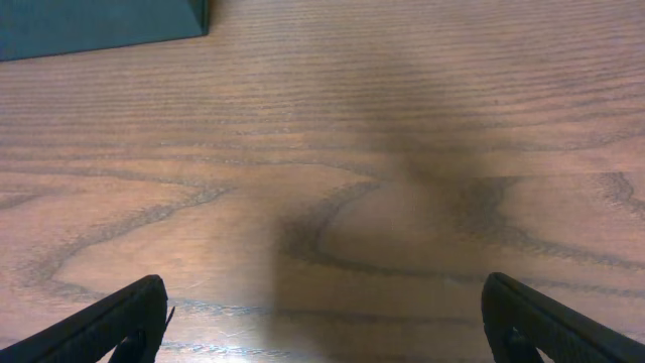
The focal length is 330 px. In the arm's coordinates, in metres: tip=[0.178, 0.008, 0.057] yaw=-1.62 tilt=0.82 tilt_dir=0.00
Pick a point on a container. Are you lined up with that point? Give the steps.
Container: pixel (101, 22)
Where the gripper would land if lowered straight down: (326, 306)
Gap right in the picture ≈ -0.139 m
Gap up in the picture ≈ 0.162 m
Picture right, in the arm's axes = (cos(yaw), sin(yaw)) = (cos(-1.62), sin(-1.62)) = (-0.049, -0.999)
Picture up, in the arm's axes = (-sin(yaw), cos(yaw)) = (0.999, -0.049)
Move = gap right × picture right + gap up × picture up = -0.139 × (-0.049, -0.999) + 0.162 × (0.999, -0.049) = (0.169, 0.131) m
Goal = tip + move = (0.178, 0.008) + (0.169, 0.131) = (0.347, 0.139) m
Length of the move = √(0.169² + 0.131²) = 0.214 m
Lined up (within 0.02 m)? 0.214 ≥ 0.02, so no
